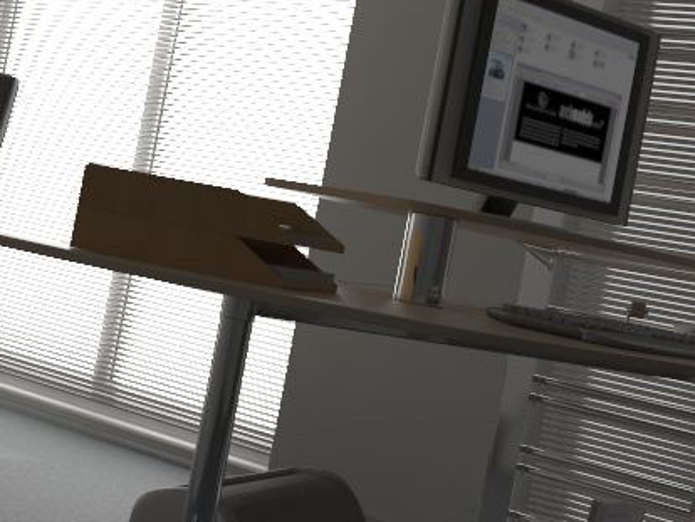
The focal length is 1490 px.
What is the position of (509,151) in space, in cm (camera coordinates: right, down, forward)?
(28, -19, 259)

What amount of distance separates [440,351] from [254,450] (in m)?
0.82

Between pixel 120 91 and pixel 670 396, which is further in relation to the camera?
pixel 120 91

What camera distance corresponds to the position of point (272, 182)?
96.8 inches

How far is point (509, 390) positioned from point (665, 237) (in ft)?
3.38

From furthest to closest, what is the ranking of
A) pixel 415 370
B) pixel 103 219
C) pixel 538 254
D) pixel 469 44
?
1. pixel 415 370
2. pixel 538 254
3. pixel 469 44
4. pixel 103 219

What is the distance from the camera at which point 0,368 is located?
224 inches

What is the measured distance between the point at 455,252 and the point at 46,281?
1.86 m

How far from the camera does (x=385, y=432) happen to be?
4.37m

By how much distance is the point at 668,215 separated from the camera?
3.95 meters

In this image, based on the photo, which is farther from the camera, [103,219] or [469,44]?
[469,44]

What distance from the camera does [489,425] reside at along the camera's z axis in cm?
415

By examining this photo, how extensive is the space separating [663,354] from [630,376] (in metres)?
1.93

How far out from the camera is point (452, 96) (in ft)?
8.21

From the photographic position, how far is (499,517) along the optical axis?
122 inches

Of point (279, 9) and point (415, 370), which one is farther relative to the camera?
point (279, 9)

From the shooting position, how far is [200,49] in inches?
201

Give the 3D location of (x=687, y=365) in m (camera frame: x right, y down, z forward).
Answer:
(0.44, 0.14, 1.93)

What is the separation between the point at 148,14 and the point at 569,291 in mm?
2151

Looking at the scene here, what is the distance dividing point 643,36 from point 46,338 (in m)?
3.23

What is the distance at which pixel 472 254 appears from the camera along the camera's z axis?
13.9 ft

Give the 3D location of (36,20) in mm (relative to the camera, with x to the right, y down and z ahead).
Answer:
(-1217, -941, 5872)

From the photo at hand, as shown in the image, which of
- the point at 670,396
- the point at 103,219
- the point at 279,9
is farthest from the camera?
the point at 279,9
